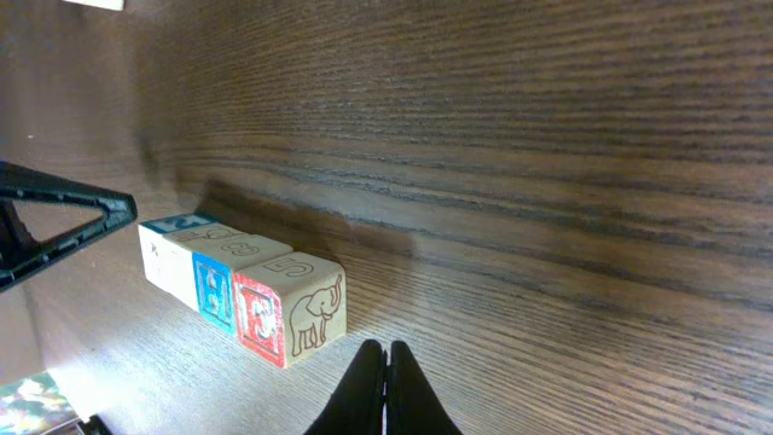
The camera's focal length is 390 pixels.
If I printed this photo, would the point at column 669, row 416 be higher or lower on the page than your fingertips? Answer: lower
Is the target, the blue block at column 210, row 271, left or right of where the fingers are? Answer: left
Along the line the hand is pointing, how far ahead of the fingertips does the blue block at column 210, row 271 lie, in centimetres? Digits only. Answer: 6.0
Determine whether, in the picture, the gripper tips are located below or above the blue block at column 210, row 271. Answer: below
